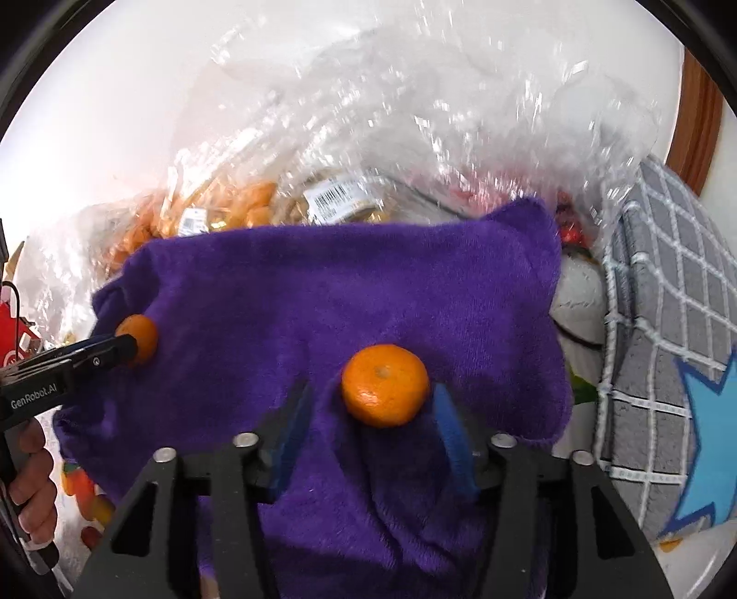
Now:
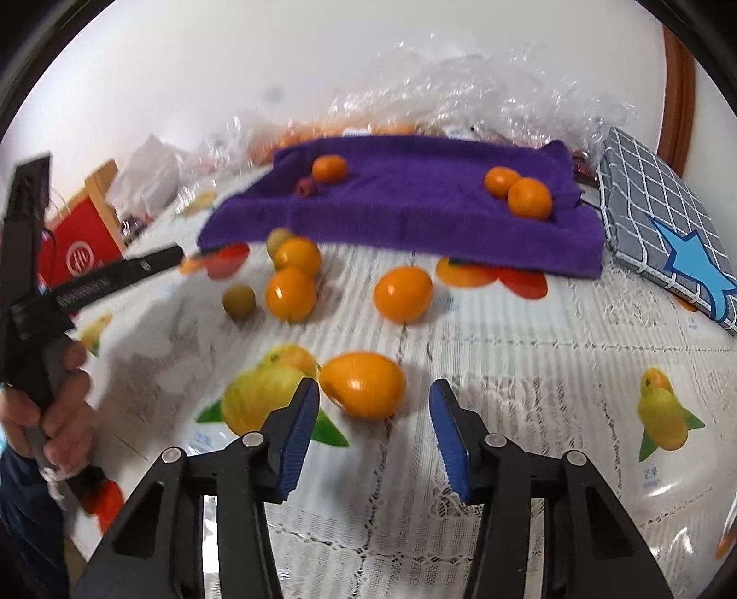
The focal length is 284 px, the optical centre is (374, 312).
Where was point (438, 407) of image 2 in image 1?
on the gripper
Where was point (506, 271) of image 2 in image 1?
out of view
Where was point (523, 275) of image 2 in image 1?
out of view
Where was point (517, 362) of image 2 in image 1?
out of view
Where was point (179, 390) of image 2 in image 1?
out of view
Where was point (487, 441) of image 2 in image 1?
on the gripper
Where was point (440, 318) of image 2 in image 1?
out of view
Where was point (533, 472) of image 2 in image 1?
on the gripper
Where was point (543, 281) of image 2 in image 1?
out of view
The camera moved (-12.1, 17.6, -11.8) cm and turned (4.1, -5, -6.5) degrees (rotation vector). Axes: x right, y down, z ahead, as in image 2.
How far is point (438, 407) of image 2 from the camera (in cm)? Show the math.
Same point in image 1: it moves with the camera, so can't triangulate
Estimated depth ≈ 10.1 cm
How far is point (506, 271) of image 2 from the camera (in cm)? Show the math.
Same point in image 1: out of view, so can't triangulate
Estimated depth ≈ 18.7 cm
